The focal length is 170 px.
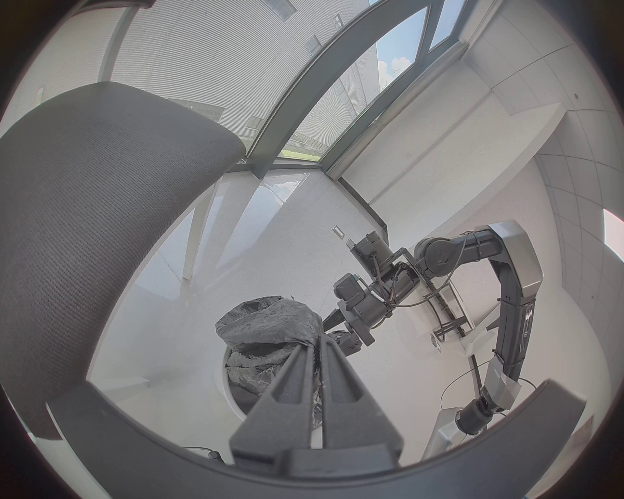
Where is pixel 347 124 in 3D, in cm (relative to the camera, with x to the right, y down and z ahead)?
(44.2, -157.8, 177.9)

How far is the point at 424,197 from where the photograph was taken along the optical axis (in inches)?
80.99

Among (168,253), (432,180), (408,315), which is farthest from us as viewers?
(432,180)

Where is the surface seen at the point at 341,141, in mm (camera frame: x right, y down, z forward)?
(375, -1431, 1961)

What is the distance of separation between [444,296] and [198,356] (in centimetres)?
326.6

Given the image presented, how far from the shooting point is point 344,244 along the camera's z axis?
4.233 feet

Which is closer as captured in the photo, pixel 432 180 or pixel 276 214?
pixel 276 214

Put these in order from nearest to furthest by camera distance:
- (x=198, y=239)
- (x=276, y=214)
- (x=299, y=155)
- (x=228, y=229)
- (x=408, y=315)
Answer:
(x=198, y=239) < (x=228, y=229) < (x=276, y=214) < (x=408, y=315) < (x=299, y=155)

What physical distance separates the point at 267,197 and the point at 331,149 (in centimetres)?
158.1

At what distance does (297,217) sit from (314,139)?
1.08 meters

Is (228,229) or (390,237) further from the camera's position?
(390,237)

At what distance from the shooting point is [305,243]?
960 mm

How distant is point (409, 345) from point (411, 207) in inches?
73.40

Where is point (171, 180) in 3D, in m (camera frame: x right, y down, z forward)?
(-0.108, -0.054, 0.100)

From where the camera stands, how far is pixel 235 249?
2.078ft

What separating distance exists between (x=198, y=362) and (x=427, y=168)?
112.47 inches

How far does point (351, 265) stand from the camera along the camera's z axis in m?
1.16

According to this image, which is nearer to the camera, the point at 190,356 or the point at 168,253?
the point at 190,356

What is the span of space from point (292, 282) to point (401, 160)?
2.33 meters

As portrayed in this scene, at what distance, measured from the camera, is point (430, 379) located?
100.4 cm

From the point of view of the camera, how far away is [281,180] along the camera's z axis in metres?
1.23

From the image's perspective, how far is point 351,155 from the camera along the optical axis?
2002mm

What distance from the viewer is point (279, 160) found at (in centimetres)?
130.6
